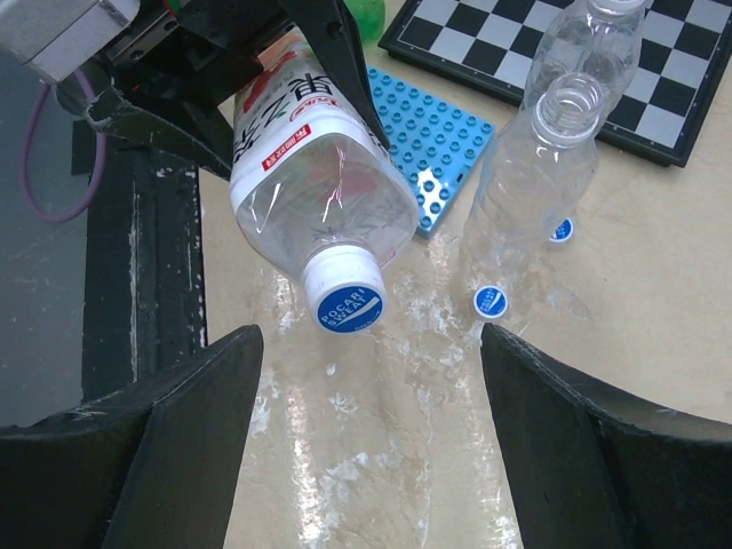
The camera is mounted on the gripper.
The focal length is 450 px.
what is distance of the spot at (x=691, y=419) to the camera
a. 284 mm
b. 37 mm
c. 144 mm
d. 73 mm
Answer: d. 73 mm
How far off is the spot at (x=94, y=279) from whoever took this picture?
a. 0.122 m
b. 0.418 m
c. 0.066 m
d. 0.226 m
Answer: b. 0.418 m
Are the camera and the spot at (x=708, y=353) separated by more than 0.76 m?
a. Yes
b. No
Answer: b. No
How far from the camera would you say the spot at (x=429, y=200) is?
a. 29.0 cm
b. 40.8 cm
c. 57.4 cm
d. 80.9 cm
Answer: b. 40.8 cm
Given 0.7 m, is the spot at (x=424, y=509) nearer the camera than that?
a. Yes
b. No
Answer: a. Yes
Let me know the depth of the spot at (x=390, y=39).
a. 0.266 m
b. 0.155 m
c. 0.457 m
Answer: c. 0.457 m
